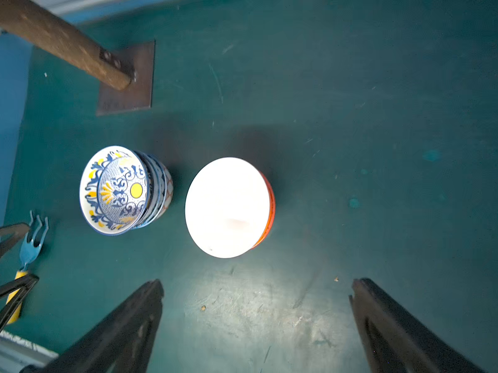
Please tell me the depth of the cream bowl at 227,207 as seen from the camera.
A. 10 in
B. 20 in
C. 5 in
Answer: A
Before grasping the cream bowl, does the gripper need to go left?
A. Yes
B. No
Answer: A
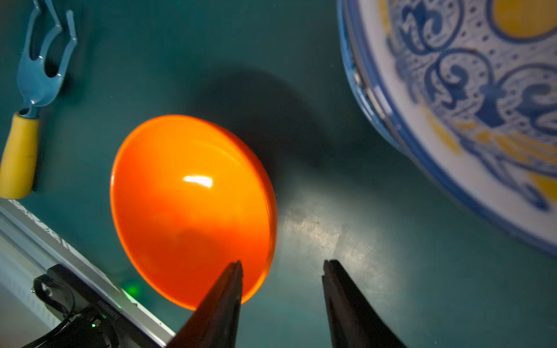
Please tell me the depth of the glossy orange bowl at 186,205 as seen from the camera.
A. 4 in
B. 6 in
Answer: B
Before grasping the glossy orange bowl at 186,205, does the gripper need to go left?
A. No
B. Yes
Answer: B
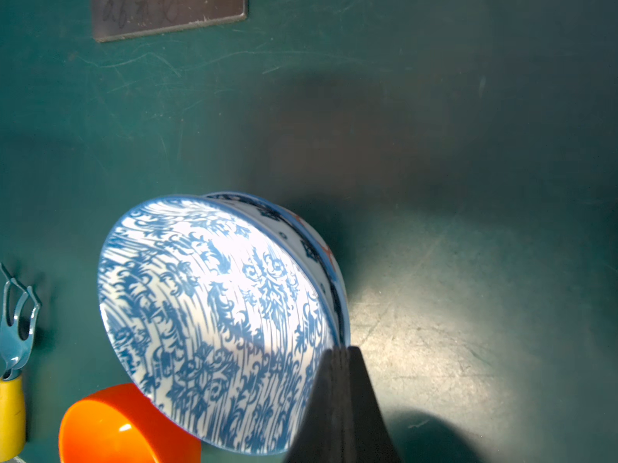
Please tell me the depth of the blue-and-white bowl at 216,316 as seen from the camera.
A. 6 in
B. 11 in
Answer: A
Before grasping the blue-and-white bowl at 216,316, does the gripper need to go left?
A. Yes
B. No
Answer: A
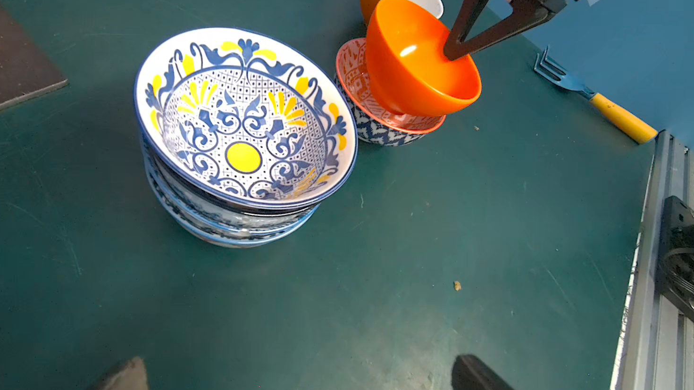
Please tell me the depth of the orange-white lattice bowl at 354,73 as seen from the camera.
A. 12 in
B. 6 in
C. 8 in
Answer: A
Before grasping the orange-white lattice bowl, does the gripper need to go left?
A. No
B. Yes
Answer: A
